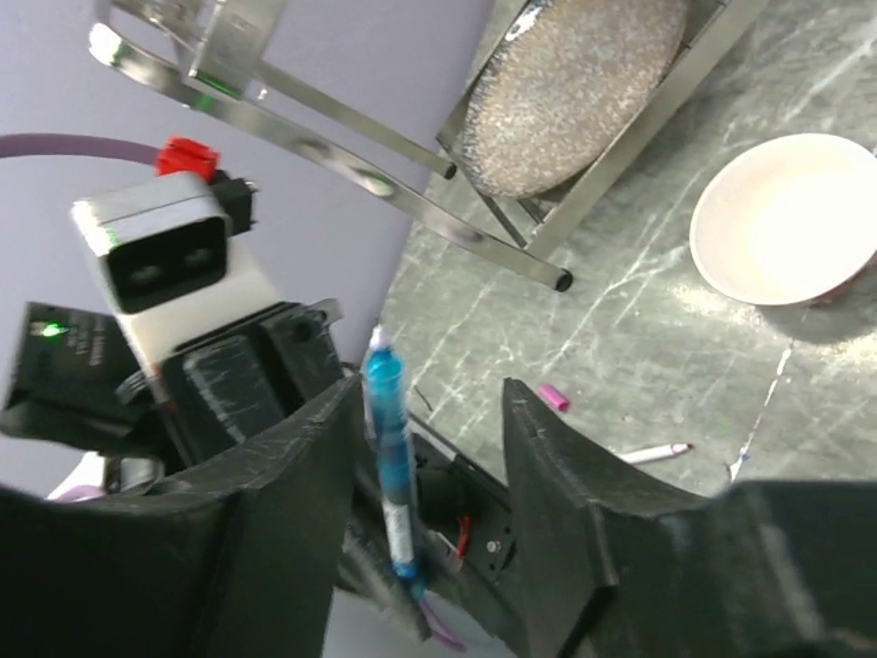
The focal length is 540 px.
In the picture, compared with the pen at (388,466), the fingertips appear higher.
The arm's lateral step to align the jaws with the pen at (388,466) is 11 mm to the left.
